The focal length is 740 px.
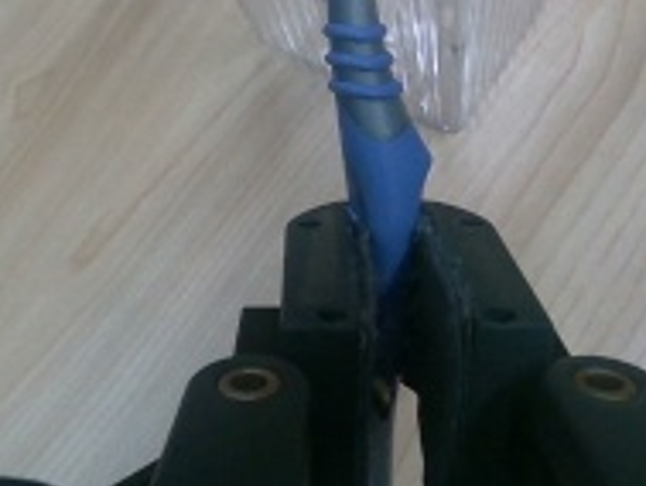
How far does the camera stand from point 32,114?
0.26 metres

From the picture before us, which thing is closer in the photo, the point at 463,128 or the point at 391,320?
the point at 391,320

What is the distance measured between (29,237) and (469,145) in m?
0.15

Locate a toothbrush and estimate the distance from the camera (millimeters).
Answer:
(360, 73), 94 millimeters

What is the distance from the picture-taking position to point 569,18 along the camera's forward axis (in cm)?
23.5

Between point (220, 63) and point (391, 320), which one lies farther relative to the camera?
point (220, 63)

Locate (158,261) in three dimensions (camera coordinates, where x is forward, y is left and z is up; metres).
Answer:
(0.234, 0.052, -0.006)

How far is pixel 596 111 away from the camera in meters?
0.22

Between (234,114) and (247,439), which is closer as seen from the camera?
(247,439)

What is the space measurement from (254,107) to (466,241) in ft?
0.52

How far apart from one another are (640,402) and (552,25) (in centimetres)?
19.0

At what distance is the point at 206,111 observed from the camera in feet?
0.81

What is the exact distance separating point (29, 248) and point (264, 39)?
0.10 m

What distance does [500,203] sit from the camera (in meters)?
0.22

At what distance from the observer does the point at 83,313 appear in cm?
23.3

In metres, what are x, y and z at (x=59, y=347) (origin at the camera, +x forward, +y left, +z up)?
(0.231, 0.082, -0.033)

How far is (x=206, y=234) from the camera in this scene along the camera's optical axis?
23.3cm

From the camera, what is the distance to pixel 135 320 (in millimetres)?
229
